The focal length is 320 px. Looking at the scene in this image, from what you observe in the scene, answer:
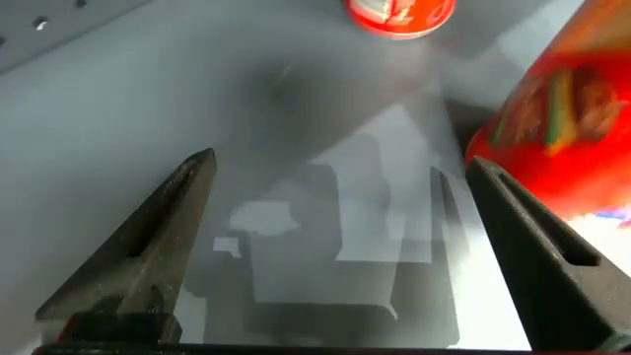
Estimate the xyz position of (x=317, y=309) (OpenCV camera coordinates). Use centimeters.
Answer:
(0.1, 5.0, 12.7)

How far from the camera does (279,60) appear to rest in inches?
7.17

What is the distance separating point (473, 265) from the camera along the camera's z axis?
5.18 inches

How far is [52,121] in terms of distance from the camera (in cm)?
17.2

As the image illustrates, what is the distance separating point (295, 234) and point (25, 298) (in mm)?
115

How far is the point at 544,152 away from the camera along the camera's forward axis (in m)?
0.098

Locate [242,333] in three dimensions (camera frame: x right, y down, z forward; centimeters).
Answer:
(-2.8, 5.9, 12.4)

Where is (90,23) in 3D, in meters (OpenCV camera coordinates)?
(-0.139, -0.098, 0.198)

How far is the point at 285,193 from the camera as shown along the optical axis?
0.148 metres

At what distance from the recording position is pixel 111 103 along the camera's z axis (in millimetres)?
175

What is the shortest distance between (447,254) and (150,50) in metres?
0.196

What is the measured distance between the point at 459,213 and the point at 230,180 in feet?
0.343

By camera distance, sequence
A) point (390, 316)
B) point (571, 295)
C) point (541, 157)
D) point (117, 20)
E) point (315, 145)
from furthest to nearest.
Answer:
point (117, 20) → point (315, 145) → point (390, 316) → point (541, 157) → point (571, 295)

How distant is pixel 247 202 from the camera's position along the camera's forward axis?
14.6 cm

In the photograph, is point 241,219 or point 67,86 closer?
point 241,219

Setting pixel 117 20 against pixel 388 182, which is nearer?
pixel 388 182

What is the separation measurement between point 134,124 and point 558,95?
0.593 feet

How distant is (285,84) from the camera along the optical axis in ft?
0.574

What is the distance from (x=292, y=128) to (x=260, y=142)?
1.7cm

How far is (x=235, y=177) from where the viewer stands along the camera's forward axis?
0.152 metres

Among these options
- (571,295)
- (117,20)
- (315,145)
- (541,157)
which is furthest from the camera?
(117,20)

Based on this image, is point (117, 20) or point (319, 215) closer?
point (319, 215)
